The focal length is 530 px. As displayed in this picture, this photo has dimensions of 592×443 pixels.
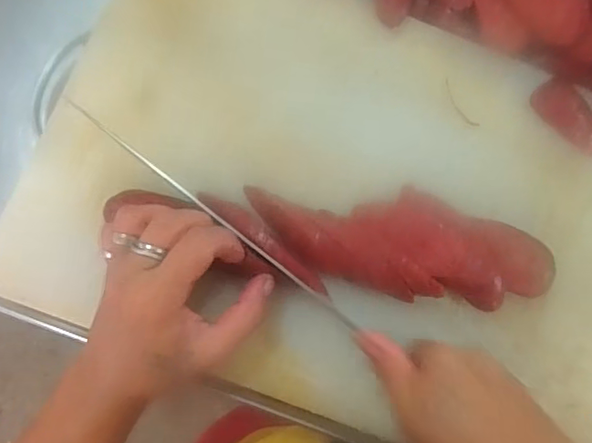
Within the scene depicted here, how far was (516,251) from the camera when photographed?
0.346 m

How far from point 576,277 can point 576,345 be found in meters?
0.048

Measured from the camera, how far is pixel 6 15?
422 millimetres

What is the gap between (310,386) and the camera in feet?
1.182

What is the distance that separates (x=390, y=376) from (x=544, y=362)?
0.443ft

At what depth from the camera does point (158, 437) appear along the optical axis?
1.217 metres

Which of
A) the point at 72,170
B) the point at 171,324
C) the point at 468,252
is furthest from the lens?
the point at 72,170

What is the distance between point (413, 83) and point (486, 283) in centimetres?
15.7

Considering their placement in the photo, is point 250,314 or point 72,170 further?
point 72,170

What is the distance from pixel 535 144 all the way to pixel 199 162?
0.814ft

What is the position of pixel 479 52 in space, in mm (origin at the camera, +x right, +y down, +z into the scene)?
(140, -128, 398)

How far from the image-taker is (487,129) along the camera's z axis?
0.391 metres

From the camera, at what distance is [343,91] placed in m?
0.393

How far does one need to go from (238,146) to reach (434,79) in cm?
15.4

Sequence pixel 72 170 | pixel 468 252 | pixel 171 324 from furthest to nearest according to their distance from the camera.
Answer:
1. pixel 72 170
2. pixel 468 252
3. pixel 171 324

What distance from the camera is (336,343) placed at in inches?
14.25

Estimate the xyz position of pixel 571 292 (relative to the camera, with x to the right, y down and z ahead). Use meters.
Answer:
(0.198, 0.051, 0.369)

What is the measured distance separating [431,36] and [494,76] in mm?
56

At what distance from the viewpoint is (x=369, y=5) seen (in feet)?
1.318

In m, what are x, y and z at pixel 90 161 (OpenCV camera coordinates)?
(-0.141, -0.041, 0.379)

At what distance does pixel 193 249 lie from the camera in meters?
0.301

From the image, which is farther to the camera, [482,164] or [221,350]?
[482,164]
